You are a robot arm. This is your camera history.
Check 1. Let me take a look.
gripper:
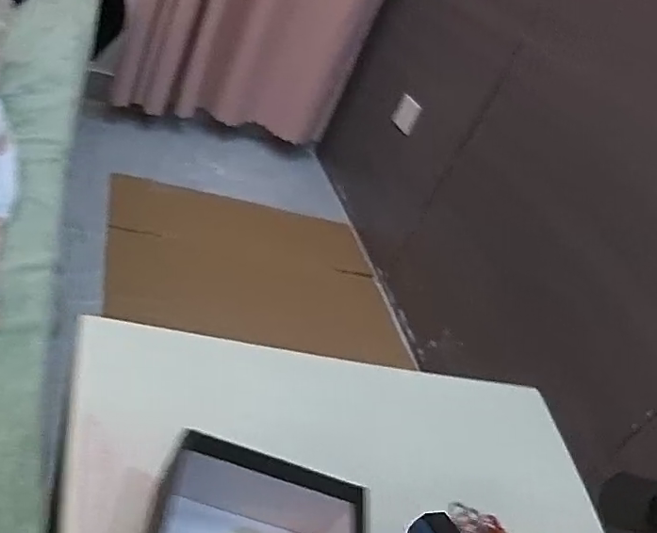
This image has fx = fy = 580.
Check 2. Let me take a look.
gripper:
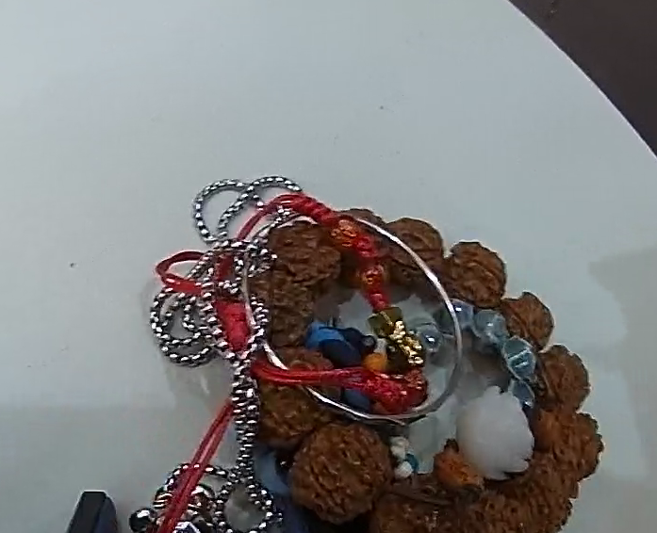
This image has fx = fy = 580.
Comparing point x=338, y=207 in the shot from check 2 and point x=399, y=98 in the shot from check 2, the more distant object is point x=399, y=98 in the shot from check 2.
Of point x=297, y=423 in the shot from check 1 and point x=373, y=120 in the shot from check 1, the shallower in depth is point x=297, y=423 in the shot from check 1.
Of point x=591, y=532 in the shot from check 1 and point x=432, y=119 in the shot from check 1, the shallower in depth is point x=591, y=532 in the shot from check 1.
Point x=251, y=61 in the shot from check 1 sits 166 cm from the camera.
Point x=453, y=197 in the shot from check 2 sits 17 cm from the camera.
